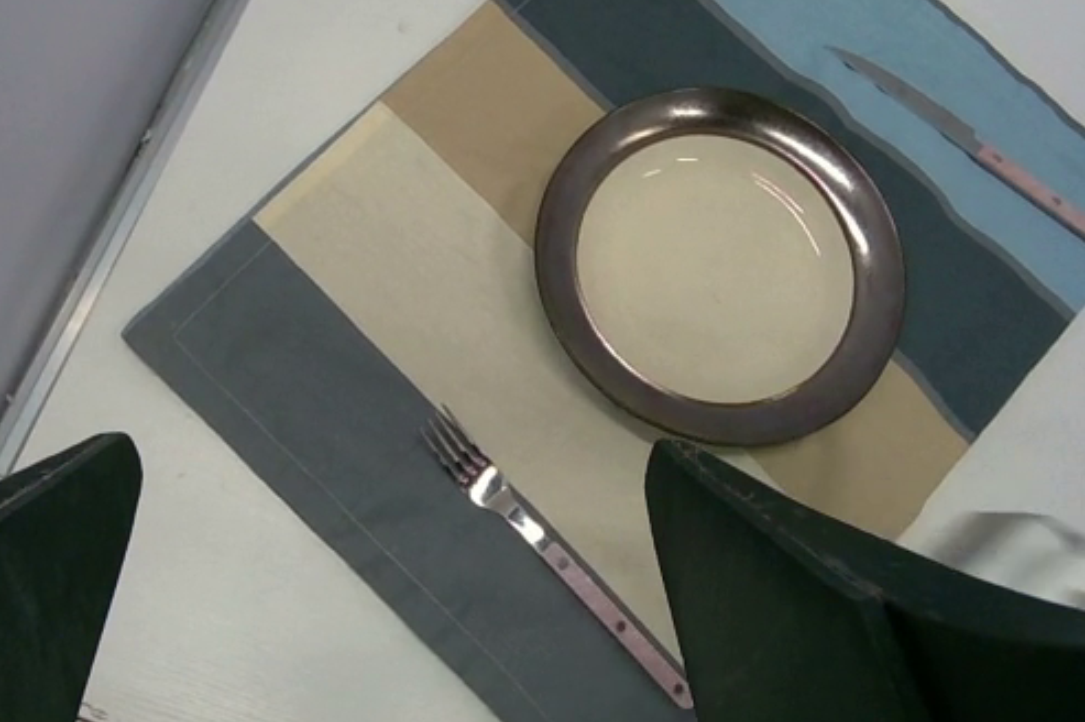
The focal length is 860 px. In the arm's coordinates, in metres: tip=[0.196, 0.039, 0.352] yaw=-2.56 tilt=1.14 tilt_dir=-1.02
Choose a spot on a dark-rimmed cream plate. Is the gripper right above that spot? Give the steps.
Dark-rimmed cream plate: pixel (718, 263)
Going straight down, the gripper lands at: (371, 539)
Offset right in the image ≈ 0.205 m
Offset up in the image ≈ 0.164 m
Image right, in the arm's axes = (cos(yaw), sin(yaw)) = (cos(-2.56), sin(-2.56)) = (-0.836, -0.549)
Image up, in the arm's axes = (-sin(yaw), cos(yaw)) = (0.549, -0.836)
Move = offset right · image right + offset up · image up = 0.205 · (-0.836, -0.549) + 0.164 · (0.549, -0.836) = (-0.081, -0.250) m
Goal = tip + move = (0.196, 0.039) + (-0.081, -0.250) = (0.115, -0.211) m
Distance to move = √((-0.081)² + (-0.250)²) = 0.263 m
Lined up (within 0.02 m)? 0.263 ≥ 0.02, so no
